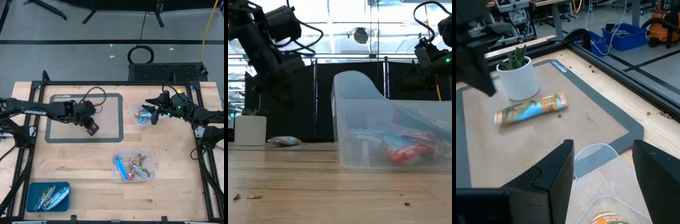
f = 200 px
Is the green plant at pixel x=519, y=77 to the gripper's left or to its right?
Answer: Left, judging by the image.
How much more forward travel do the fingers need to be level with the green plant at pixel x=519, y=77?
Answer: I'd say 32.1 cm.
